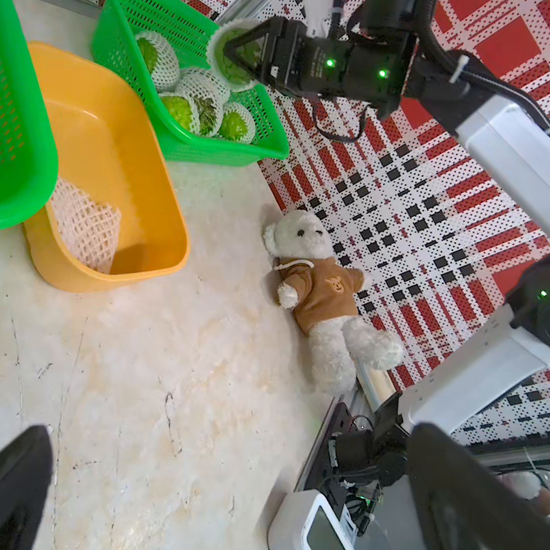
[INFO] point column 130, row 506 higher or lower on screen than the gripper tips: lower
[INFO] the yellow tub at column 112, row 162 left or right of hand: left
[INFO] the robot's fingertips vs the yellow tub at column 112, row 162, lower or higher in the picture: lower
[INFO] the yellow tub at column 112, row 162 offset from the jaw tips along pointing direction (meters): 0.391
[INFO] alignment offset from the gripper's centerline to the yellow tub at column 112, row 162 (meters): left: 0.146, down: 0.043
